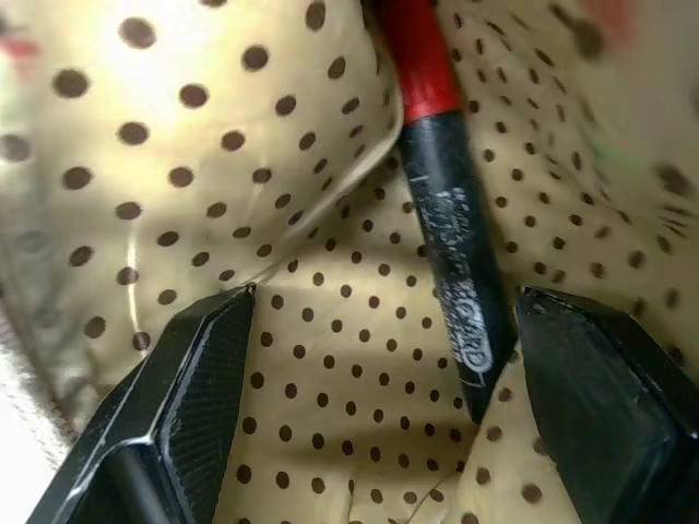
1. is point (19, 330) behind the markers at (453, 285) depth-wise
No
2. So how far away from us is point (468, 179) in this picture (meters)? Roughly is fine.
0.10 meters
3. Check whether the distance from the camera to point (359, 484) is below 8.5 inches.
Yes
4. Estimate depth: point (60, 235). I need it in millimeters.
71 millimeters
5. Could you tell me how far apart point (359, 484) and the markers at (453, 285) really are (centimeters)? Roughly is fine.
5 centimeters
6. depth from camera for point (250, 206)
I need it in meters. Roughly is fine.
0.08 meters
